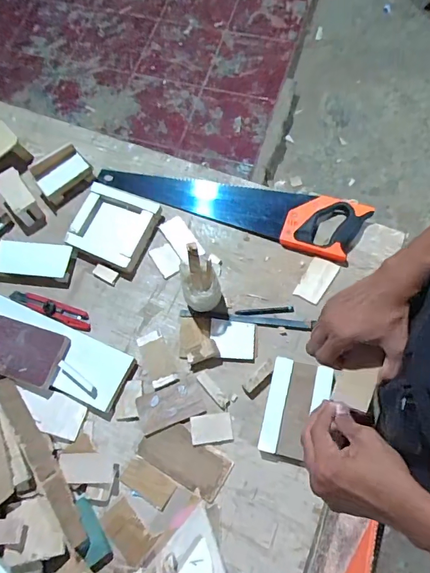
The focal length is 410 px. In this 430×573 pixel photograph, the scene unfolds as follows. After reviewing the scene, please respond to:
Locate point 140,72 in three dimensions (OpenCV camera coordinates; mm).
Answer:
(-292, -842, 1626)

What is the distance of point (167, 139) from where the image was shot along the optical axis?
152.9 cm

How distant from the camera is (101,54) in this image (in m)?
1.643

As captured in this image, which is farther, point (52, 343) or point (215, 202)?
point (215, 202)

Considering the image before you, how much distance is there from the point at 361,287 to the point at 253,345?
9.94 inches

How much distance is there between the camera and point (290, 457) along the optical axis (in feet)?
2.057

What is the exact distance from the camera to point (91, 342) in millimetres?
697

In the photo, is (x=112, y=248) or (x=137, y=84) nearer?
(x=112, y=248)

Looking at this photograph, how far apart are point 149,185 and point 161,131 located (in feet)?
2.698

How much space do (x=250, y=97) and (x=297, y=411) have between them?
129.7 cm

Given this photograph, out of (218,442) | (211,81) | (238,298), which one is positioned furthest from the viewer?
(211,81)

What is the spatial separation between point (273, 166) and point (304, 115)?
32.6 cm

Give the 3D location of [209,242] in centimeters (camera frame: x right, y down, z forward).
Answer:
(-1.0, -8.3, 76.9)

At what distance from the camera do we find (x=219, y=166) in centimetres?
147.4

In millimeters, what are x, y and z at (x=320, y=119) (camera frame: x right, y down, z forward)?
(436, -691, 1704)

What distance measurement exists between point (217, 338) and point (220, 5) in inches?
62.89

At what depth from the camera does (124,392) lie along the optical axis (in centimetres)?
68.0

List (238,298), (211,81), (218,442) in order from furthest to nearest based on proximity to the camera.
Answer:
1. (211,81)
2. (238,298)
3. (218,442)

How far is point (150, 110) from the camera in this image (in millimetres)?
1570

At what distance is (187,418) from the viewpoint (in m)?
0.659

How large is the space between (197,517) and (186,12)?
181.7 cm

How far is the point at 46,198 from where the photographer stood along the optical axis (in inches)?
31.36

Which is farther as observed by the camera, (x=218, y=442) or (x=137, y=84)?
(x=137, y=84)
